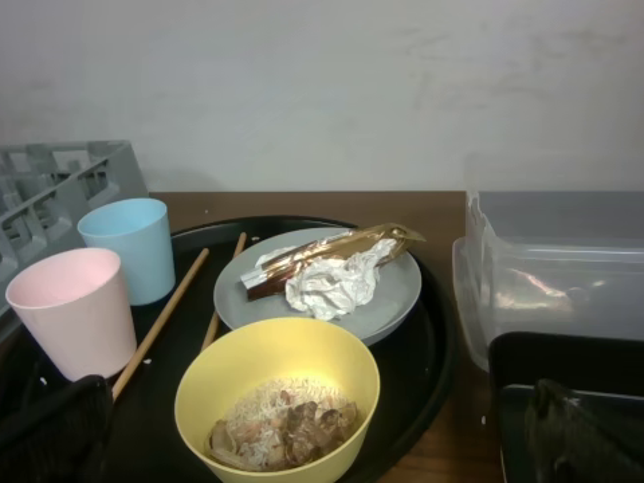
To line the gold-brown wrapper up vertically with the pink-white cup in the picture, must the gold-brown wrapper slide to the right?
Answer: No
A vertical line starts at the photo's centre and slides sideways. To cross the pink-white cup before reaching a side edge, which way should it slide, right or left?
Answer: Left
